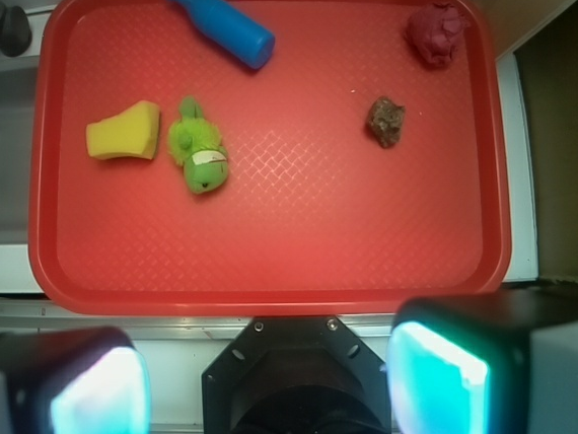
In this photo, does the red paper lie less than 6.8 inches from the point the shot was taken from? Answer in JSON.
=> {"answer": false}
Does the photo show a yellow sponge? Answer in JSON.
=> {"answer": true}
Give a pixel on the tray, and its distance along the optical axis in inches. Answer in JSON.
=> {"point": [317, 244], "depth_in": 11}
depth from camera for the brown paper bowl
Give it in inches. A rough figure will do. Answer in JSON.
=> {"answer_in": null}
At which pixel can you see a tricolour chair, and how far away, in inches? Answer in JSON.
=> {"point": null, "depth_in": null}
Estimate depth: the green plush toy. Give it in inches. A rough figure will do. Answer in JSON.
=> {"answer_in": 10}
